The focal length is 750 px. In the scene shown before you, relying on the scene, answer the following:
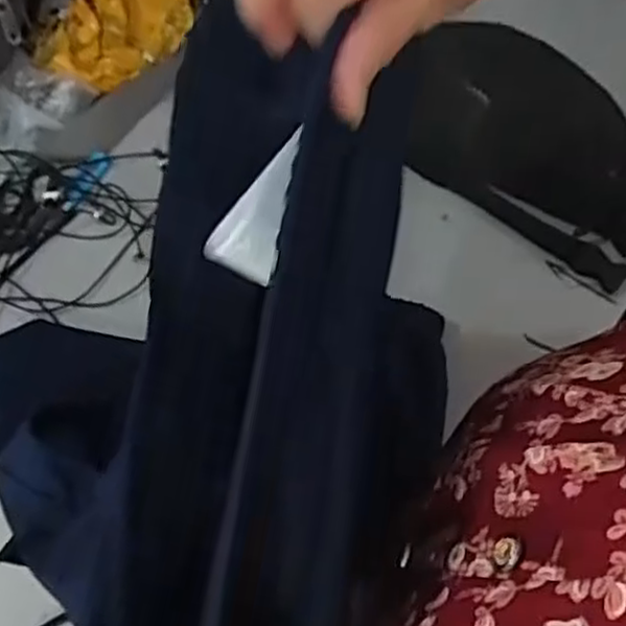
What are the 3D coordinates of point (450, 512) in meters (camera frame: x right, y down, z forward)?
(0.060, 0.087, 0.325)

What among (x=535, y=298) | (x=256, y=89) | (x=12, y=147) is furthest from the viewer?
(x=12, y=147)

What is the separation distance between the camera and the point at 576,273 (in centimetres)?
63.2

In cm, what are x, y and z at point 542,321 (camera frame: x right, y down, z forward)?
(18.7, 0.7, 61.7)

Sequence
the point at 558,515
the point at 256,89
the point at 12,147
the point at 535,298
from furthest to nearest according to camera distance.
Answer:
the point at 12,147 > the point at 535,298 > the point at 256,89 > the point at 558,515

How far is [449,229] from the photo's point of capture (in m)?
0.659

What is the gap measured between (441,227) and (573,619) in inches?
18.44

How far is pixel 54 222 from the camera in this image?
2.229 feet

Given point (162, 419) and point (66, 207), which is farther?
point (66, 207)

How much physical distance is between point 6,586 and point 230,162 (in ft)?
1.185

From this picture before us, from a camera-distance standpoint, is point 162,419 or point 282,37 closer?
point 282,37

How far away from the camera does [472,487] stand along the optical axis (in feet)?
1.010

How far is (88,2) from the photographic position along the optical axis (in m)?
0.738

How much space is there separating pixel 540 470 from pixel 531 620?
0.055 metres

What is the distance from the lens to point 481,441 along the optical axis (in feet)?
1.052

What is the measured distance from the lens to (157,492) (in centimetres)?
32.8

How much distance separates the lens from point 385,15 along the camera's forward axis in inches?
9.60

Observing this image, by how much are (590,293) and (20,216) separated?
50.5 centimetres

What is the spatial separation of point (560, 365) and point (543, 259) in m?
0.325

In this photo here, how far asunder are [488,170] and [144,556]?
465 mm

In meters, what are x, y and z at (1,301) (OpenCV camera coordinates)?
(-0.266, -0.009, 0.638)

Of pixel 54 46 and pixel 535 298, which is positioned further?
pixel 54 46

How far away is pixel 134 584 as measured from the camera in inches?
12.76
